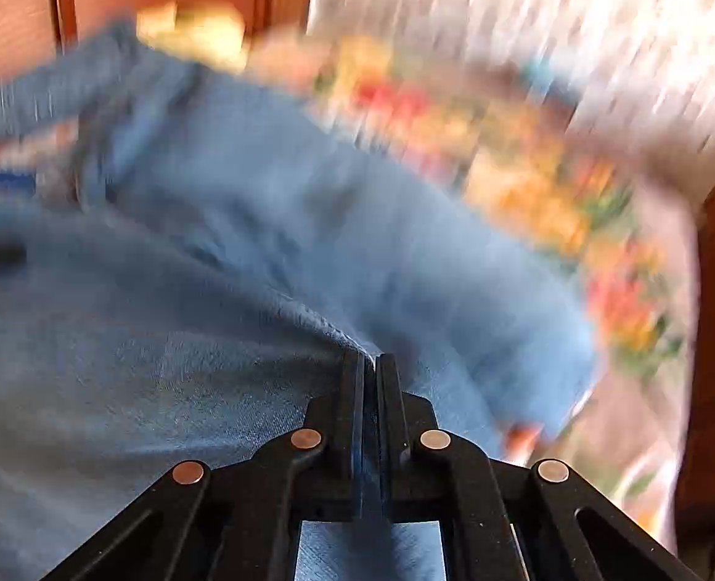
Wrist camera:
When you look at this photo, can you tell me which of the two, point column 360, row 81 or point column 616, row 420, is positioned farther away from the camera that took it?
point column 360, row 81
When you look at this photo, can you tell me which of the two, point column 566, row 27 or point column 474, row 49, is positioned farther away from the camera that took it?
point column 474, row 49
When you look at this photo, can you tell me which of the two, point column 639, row 28 or point column 609, row 360, is positioned farther away from the camera that took it?
point column 639, row 28
Camera distance of point column 585, row 227 in centimeters? Leave out the unit.
80.4
How far do you reckon point column 585, row 227 is from point column 360, row 81 in centimeters? Leave out the unit.
76.2
